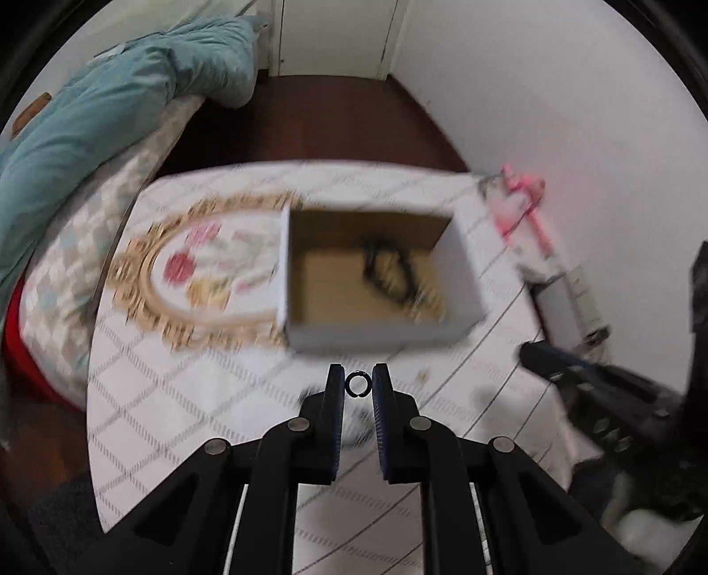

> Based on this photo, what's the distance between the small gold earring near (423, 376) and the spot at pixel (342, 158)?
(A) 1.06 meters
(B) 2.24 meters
A
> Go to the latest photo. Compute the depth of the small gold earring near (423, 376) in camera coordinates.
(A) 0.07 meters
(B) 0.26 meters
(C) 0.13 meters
B
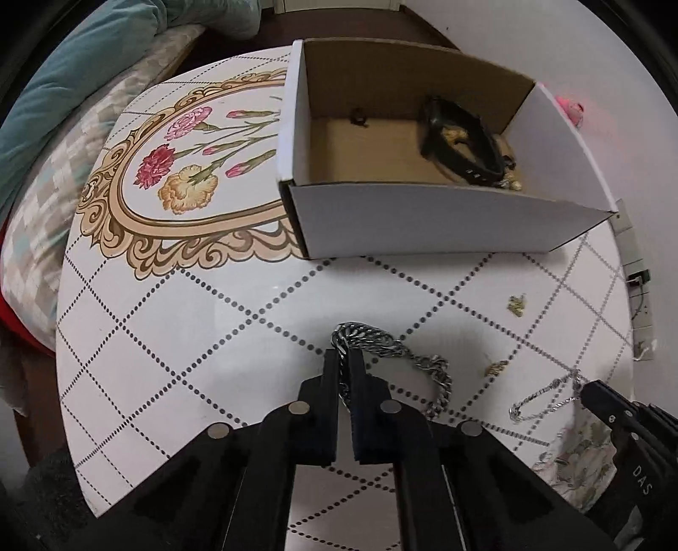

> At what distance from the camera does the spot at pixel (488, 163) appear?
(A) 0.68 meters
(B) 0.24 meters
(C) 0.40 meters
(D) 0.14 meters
D
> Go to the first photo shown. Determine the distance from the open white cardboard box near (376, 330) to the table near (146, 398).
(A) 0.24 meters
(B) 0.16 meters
A
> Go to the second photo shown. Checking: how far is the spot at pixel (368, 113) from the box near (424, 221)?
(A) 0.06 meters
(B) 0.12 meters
B
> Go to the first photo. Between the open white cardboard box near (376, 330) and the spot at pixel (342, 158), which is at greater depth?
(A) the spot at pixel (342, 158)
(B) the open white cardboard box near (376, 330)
A
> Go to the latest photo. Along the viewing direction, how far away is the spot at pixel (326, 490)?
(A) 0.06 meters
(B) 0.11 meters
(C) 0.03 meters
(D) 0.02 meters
B
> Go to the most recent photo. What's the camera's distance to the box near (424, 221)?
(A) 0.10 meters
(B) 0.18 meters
A
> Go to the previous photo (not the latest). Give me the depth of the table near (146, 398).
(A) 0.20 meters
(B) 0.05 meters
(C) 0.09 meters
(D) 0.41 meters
A
